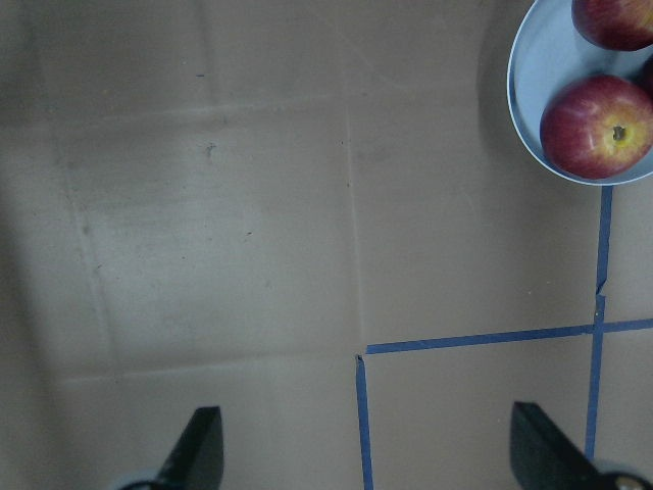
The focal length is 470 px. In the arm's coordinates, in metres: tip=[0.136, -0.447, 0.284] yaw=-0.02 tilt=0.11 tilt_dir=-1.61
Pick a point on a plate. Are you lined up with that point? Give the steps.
Plate: at (552, 55)
Spot straight below the gripper: (343, 246)
Gap right in the picture ≈ 0.177 m
Gap up in the picture ≈ 0.164 m
Picture right, in the arm's axes = (cos(yaw), sin(yaw)) = (cos(-0.02), sin(-0.02)) = (1.000, -0.020)
Picture up, in the arm's axes = (-sin(yaw), cos(yaw)) = (0.020, 1.000)
Move = gap right × picture right + gap up × picture up = 0.177 × (1.000, -0.020) + 0.164 × (0.020, 1.000) = (0.180, 0.160) m
Target = tip + move = (0.136, -0.447) + (0.180, 0.160) = (0.316, -0.287) m
Distance to move = √(0.180² + 0.160²) = 0.241 m
Lined up (within 0.02 m)? 0.241 ≥ 0.02, so no
